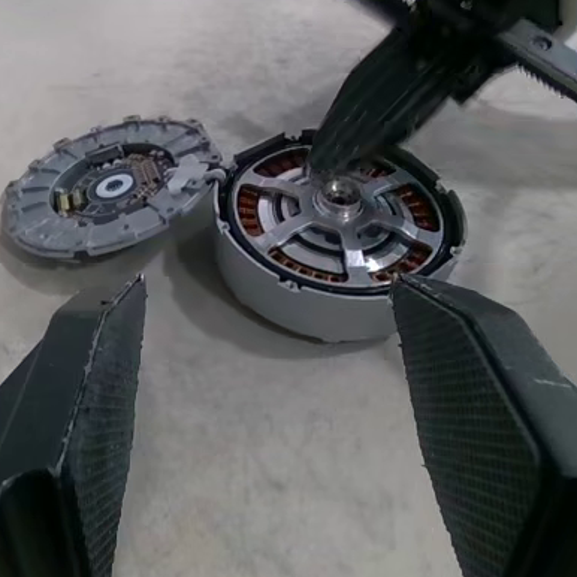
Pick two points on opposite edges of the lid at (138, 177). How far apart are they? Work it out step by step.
True size: about 8.4 cm
Edge pixels: (3, 227), (215, 150)
Size in the image = sqrt((215 - 3)^2 + (227 - 150)^2) = 226 px
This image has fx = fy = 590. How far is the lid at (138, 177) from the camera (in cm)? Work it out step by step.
Distance from the camera = focal length * true size / size in the image = 590 * 8.4 / 226 = 21.9 cm
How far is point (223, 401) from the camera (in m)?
0.18
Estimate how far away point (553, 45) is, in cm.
19.6
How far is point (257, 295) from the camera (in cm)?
19.1
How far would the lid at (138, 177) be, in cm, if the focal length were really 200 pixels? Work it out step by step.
Distance from the camera = focal length * true size / size in the image = 200 * 8.4 / 226 = 7.4 cm
